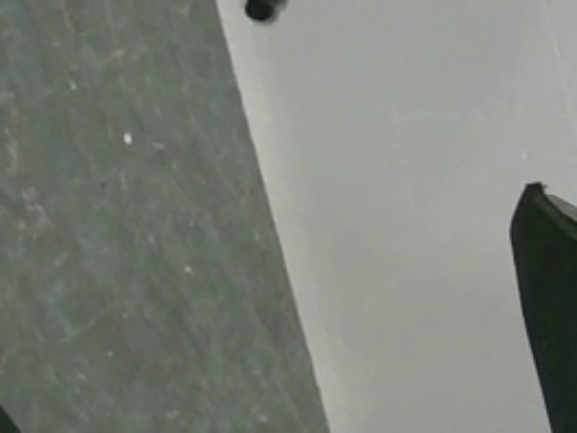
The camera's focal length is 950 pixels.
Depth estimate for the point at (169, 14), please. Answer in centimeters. 66.3 centimeters
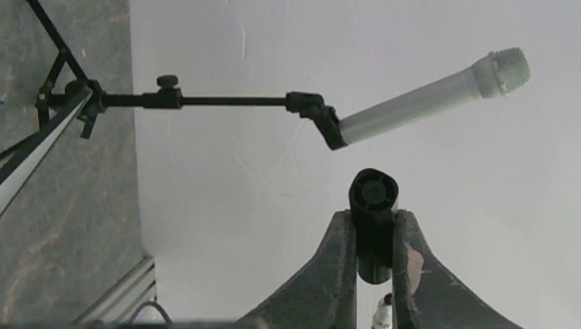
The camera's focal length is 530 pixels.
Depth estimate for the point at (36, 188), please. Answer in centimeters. 62.4 centimeters
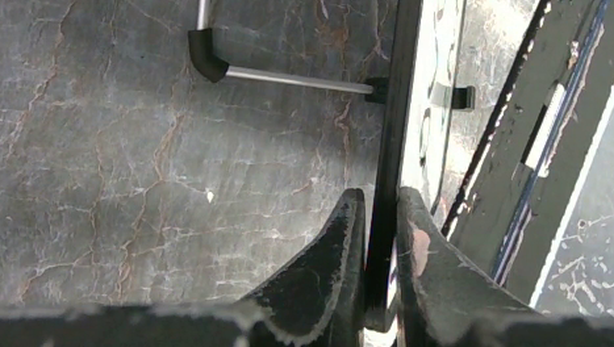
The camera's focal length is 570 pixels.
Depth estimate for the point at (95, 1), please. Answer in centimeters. 24.0 centimeters
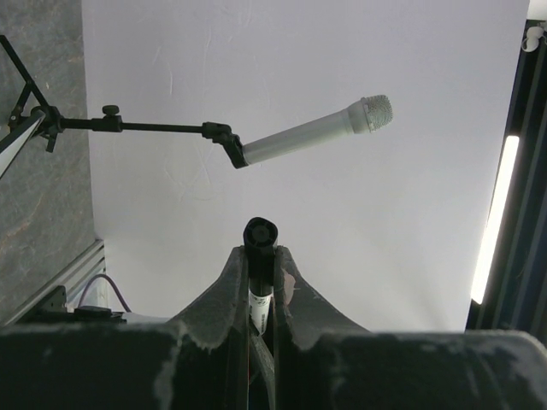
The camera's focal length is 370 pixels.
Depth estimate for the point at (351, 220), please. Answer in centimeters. 85.6 centimeters
